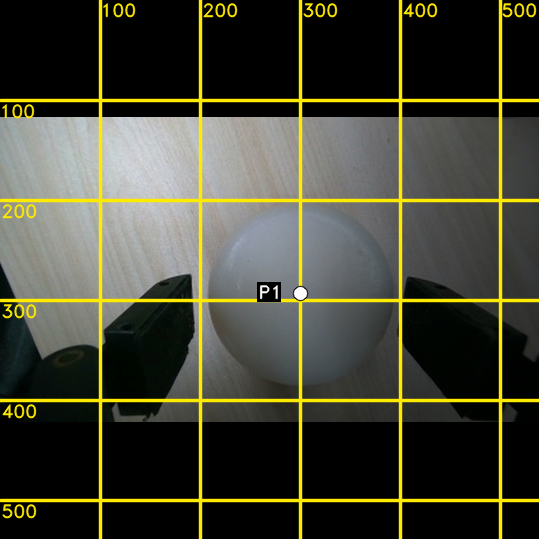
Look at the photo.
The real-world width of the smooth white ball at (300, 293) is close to 6.3 centimeters.
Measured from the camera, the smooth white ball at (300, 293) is 9.2 centimeters away.
